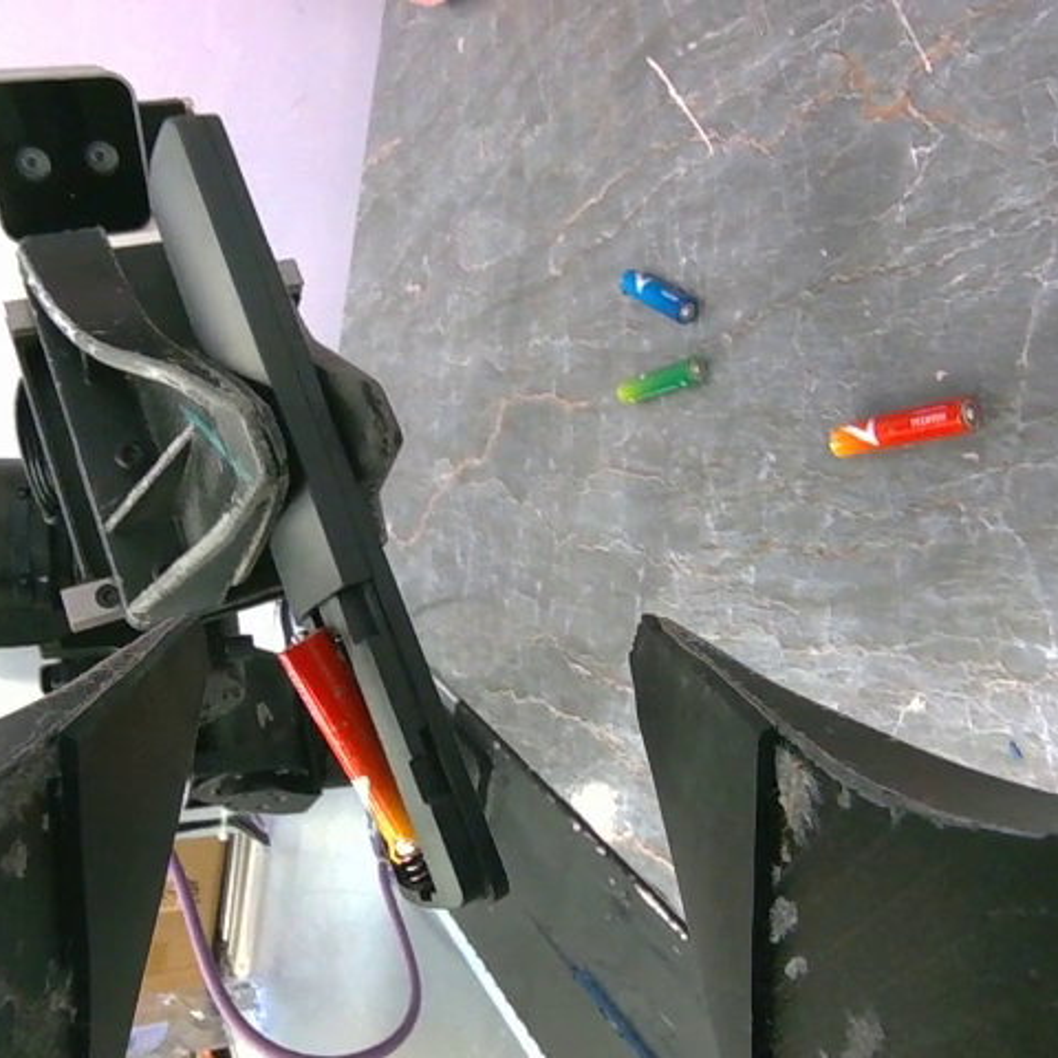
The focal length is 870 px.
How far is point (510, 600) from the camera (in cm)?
45.7
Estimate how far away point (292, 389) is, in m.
0.147
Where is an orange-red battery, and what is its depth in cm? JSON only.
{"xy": [957, 417], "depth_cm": 23.4}
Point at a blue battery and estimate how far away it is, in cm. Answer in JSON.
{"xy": [655, 292], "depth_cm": 34.6}
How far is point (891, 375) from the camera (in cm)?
26.3
